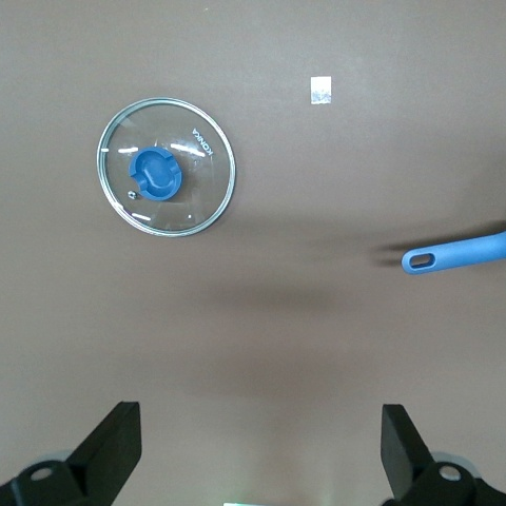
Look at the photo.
### Before grasping the lid located at (x=164, y=167), does the gripper need to go left? Return a boolean.
True

### How far ahead of the fingertips, along the gripper's axis, is the lid located at (x=164, y=167)?
0.316 m.

